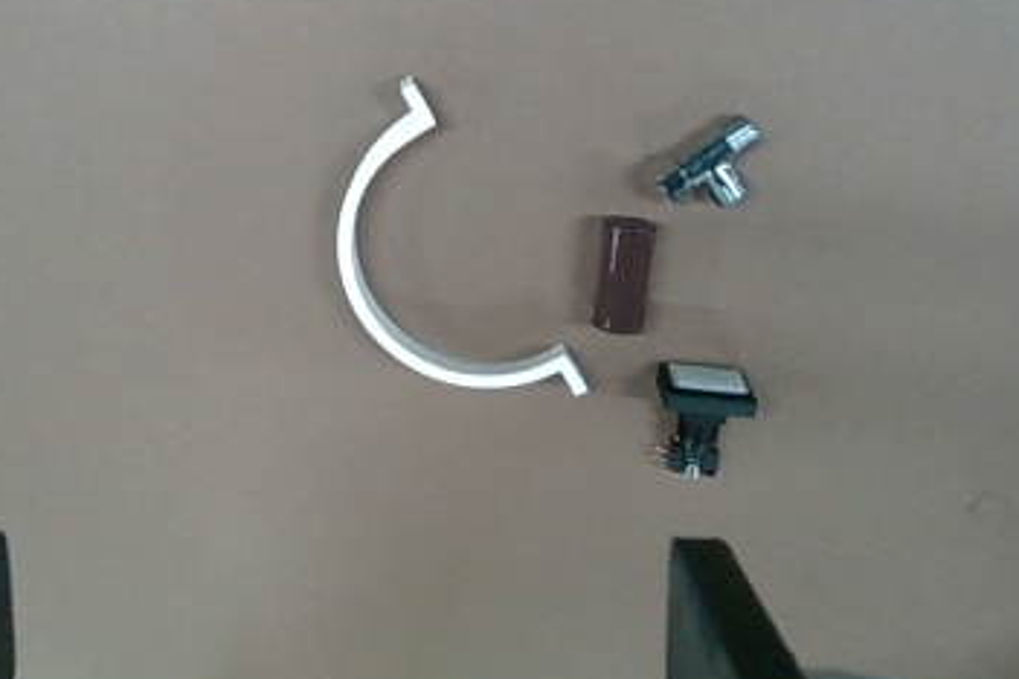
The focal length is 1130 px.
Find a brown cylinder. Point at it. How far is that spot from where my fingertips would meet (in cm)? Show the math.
Where the fingertips would meet: pixel (339, 603), depth ≈ 16.4 cm
Brown cylinder: pixel (622, 280), depth ≈ 61.5 cm
Ahead = object depth - fingertip depth = 61.5 - 16.4 = 45.1 cm
Right of the fingertips ≈ 12.7 cm
Down from the fingertips ≈ -0.6 cm
Distance = sqrt(ahead^2 + right^2 + down^2) = sqrt(45.1^2 + 12.7^2 + (-0.6)^2) = 46.9 cm
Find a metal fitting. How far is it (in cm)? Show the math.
Pixel: (701, 172)
Opposite edges: (707, 195), (711, 125)
Apparent size = sqrt((711 - 707)^2 + (195 - 125)^2) = 70 px
True size ≈ 4.0 cm
Depth = focal length * true size / apparent size = 1130 * 4.0 / 70 = 64.6 cm
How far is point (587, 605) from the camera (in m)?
0.67
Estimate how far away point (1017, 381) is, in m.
0.64
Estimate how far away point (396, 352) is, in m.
0.63
